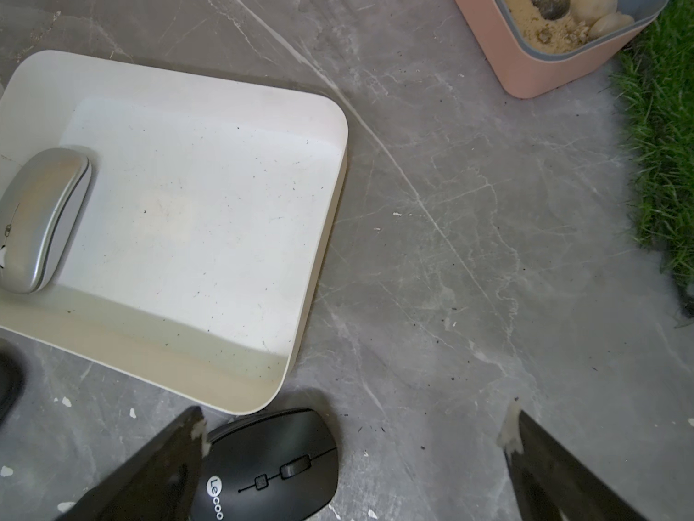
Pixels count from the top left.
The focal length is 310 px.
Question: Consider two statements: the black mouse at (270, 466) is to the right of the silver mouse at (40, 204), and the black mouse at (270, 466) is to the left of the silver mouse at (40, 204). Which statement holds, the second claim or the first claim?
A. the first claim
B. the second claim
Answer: A.

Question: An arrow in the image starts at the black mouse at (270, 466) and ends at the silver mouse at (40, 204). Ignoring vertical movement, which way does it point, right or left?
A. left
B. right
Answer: A.

